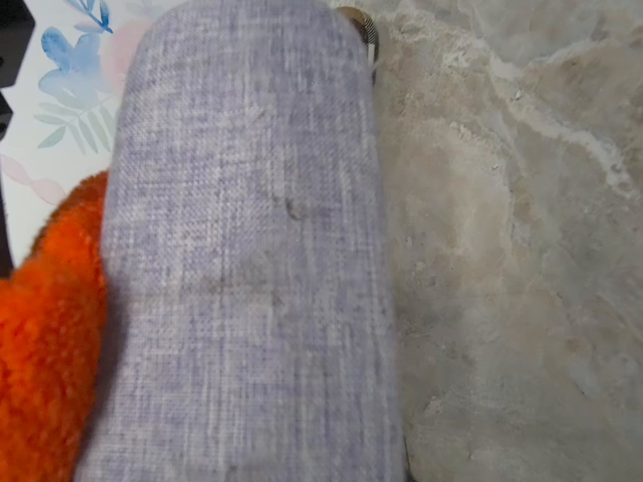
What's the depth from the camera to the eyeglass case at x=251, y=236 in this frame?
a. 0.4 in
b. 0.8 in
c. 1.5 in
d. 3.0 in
d
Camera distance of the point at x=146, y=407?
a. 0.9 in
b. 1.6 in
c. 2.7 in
c
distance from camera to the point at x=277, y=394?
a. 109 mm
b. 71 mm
b
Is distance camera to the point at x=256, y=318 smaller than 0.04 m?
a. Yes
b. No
b
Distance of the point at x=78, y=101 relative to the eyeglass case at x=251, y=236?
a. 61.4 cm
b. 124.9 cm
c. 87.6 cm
a
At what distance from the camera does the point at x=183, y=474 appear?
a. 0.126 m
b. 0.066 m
b
